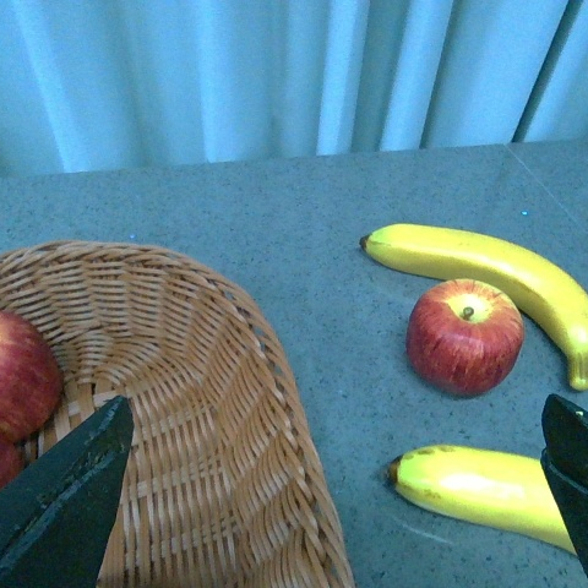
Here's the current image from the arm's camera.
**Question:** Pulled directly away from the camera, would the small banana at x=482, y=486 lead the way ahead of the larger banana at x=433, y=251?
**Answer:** no

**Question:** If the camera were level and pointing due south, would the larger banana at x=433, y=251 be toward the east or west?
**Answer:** west

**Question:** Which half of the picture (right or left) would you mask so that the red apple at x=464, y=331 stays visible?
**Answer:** left

